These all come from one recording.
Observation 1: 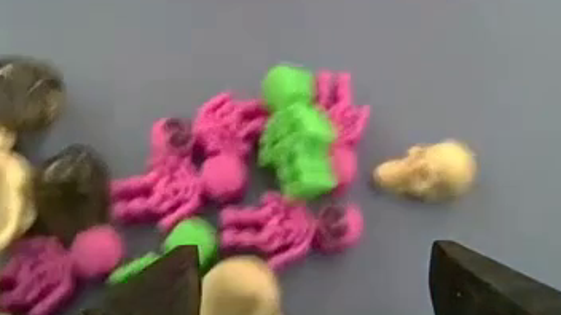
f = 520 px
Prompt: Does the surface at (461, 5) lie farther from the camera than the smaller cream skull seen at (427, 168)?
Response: yep

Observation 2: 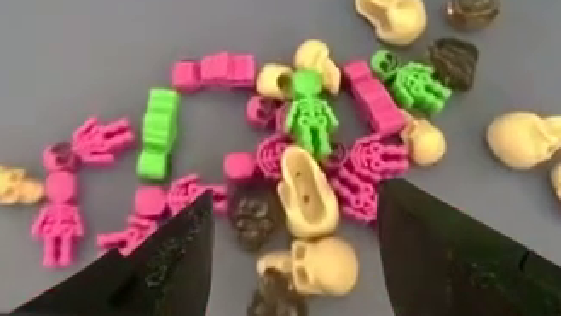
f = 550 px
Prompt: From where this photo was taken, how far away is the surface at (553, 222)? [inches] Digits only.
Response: 8.9

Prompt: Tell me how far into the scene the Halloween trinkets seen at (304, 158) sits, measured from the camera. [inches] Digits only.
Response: 7.8

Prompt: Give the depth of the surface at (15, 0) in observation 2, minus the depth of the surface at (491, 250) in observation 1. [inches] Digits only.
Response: 3.7

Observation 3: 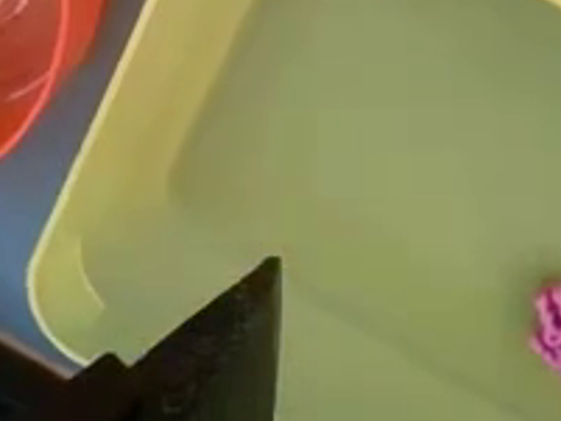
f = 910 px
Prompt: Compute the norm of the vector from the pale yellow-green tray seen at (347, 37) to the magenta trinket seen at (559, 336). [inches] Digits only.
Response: 4.0

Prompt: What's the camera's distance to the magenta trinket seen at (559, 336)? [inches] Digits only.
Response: 9.8

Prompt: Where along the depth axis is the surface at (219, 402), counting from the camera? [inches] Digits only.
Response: 3.0

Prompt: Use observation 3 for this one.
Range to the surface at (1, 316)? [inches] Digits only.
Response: 12.1

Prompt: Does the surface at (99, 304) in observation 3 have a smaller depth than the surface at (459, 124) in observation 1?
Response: nope

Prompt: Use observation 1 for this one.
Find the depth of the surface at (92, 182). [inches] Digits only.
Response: 4.9

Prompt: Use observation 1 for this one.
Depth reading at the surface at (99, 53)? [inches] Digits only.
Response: 6.0

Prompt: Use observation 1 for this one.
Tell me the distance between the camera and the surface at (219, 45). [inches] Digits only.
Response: 6.2

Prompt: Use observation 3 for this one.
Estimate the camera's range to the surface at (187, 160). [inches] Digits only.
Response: 10.4

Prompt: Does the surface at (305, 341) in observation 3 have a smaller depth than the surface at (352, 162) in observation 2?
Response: nope

